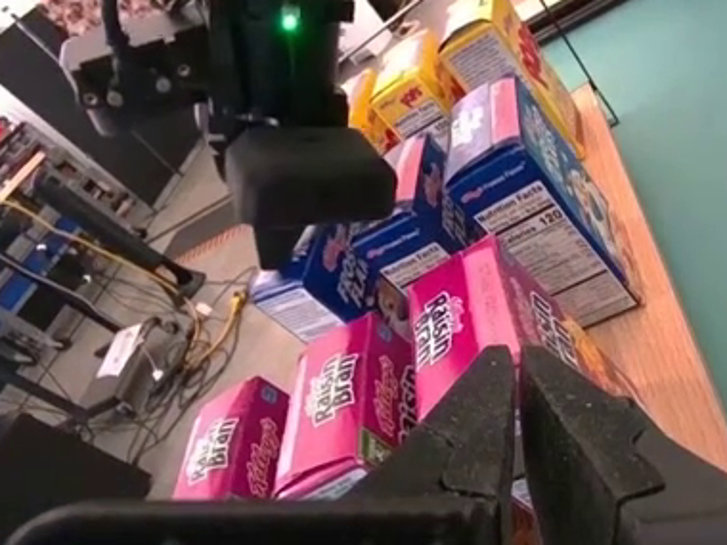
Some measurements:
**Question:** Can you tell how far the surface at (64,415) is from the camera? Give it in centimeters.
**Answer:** 353.6 cm.

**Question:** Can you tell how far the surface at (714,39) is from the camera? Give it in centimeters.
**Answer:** 46.9 cm.

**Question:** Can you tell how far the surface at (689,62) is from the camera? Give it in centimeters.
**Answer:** 47.2 cm.

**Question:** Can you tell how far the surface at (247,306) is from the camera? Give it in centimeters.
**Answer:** 316.4 cm.

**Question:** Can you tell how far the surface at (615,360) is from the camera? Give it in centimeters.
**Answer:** 30.0 cm.

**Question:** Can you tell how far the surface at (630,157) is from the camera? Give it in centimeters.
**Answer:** 45.2 cm.

